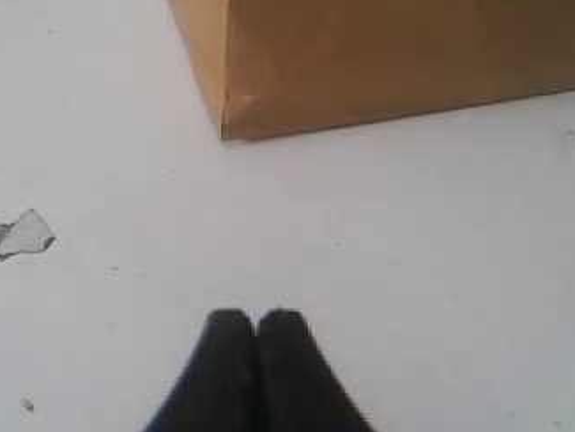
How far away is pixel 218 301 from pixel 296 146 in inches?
3.29

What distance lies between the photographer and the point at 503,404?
268 millimetres

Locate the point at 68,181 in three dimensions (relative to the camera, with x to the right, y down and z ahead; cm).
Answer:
(-8.3, -1.3, 32.4)

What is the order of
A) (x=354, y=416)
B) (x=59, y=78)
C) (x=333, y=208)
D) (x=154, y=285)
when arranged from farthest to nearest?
(x=59, y=78)
(x=333, y=208)
(x=154, y=285)
(x=354, y=416)

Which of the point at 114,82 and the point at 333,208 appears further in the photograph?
the point at 114,82

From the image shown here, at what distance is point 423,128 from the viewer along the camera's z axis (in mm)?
358

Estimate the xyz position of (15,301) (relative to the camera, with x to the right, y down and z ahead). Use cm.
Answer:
(-8.9, 2.8, 28.4)

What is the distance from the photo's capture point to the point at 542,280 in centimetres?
30.4

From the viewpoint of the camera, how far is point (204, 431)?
87 millimetres

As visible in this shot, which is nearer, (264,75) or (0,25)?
(264,75)

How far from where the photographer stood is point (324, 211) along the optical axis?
0.320m

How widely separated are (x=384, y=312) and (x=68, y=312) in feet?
0.337

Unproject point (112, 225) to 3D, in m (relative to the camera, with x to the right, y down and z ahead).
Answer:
(-0.062, 0.004, 0.309)

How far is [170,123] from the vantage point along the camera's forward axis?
351mm

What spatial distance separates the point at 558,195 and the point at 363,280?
3.50 inches

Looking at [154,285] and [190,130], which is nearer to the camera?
[154,285]

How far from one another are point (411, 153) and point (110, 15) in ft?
0.522

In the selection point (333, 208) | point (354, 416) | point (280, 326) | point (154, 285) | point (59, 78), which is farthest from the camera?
point (59, 78)

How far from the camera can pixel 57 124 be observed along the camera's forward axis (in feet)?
1.134

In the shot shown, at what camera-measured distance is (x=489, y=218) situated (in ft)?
1.060

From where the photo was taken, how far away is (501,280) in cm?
30.2

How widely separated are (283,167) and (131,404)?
115 mm

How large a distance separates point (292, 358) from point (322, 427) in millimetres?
16
